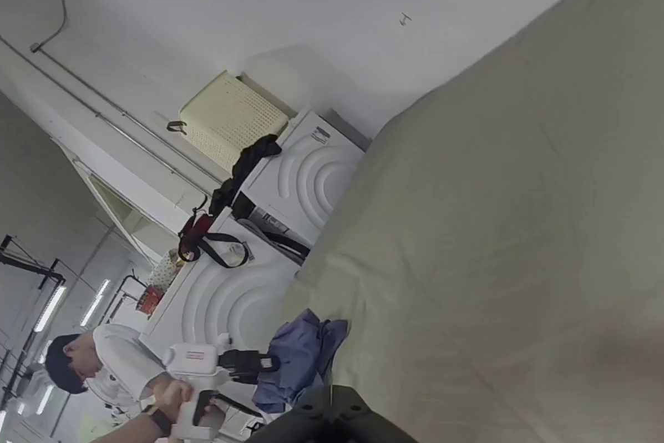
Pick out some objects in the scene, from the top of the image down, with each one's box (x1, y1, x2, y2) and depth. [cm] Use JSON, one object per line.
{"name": "beige plastic basket", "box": [180, 72, 288, 173], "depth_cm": 139.8}
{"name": "white washing machine", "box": [240, 111, 364, 246], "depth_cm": 125.5}
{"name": "white washing machine", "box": [141, 210, 298, 355], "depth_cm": 102.0}

